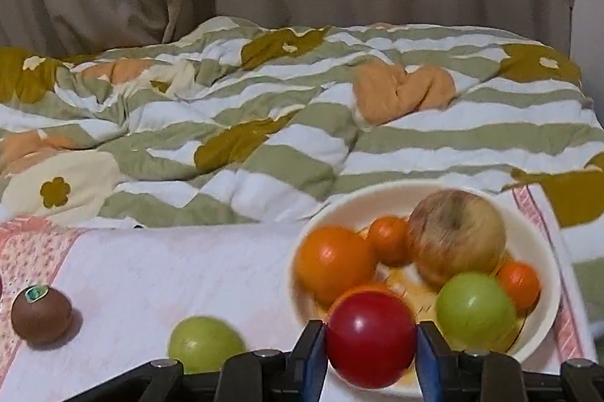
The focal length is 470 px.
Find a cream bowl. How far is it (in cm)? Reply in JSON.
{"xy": [548, 261], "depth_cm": 33.1}
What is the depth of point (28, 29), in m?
1.239
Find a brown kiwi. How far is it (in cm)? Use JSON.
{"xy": [42, 315], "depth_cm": 31.8}
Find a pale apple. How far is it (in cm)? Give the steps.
Location: (456, 236)
Edges: (408, 247), (504, 222)
Apparent span = √((504 − 408)² + (247 − 222)²) = 99 px
Physical span ≈ 7.0 cm
Depth = focal length × physical span / apparent span = 470 × 7.0 / 99 = 33.2 cm
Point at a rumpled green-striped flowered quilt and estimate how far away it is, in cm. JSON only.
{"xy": [297, 134], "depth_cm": 78.8}
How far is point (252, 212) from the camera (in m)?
0.684
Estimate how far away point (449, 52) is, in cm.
110.2
